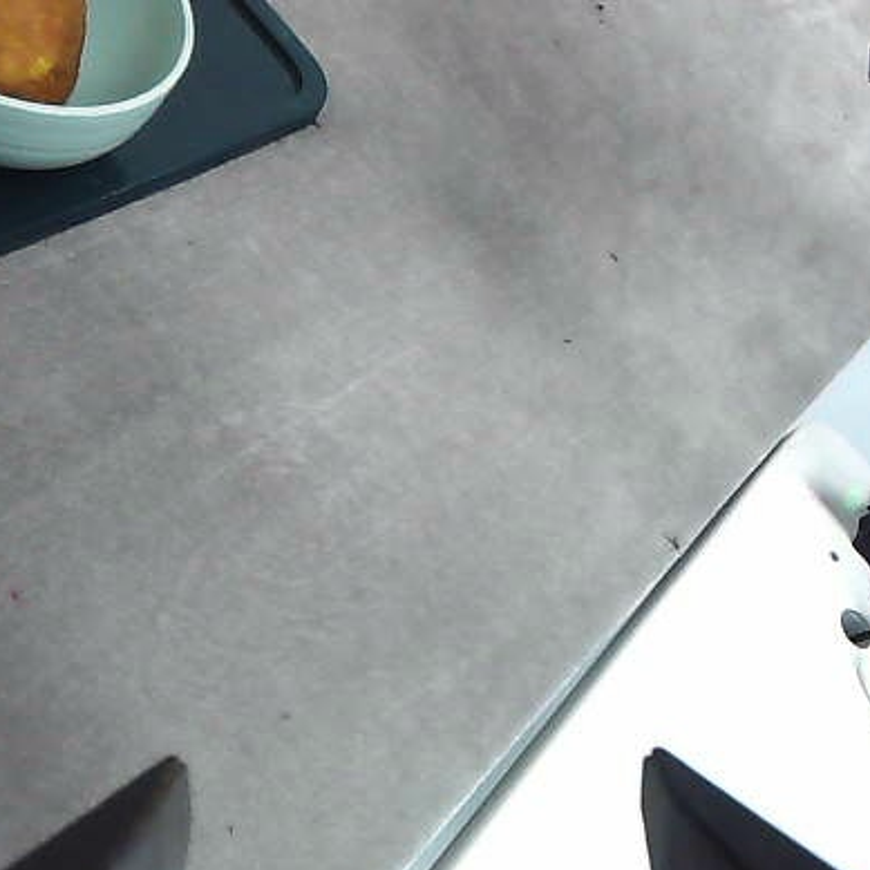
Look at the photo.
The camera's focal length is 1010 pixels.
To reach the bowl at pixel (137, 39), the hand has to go left.
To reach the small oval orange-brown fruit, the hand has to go left.
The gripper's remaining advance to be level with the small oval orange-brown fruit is 26.7 centimetres.
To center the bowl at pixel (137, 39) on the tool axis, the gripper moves 10.5 centimetres to the left and 11.2 centimetres up.
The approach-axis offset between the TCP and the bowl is 31.3 centimetres.
